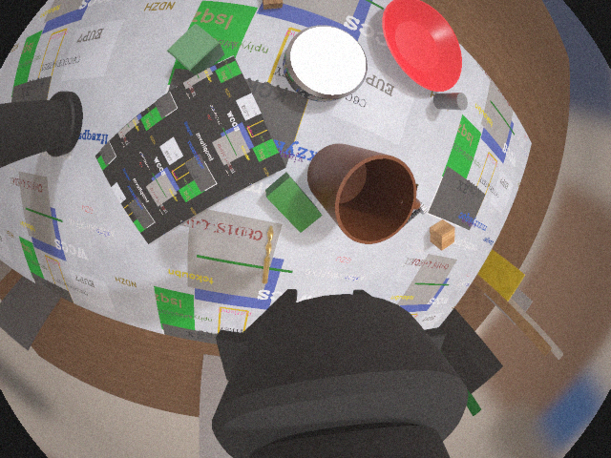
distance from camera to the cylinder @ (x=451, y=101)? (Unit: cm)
Roughly 19.8 cm from the viewpoint.
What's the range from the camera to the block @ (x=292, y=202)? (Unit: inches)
Depth: 8.9 in.
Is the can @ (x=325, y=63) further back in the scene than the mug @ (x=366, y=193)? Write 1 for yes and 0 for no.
0
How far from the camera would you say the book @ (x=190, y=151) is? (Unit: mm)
The depth is 185 mm.
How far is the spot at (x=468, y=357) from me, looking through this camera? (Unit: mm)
About 978 mm from the camera.
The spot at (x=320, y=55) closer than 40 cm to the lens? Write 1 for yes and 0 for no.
1
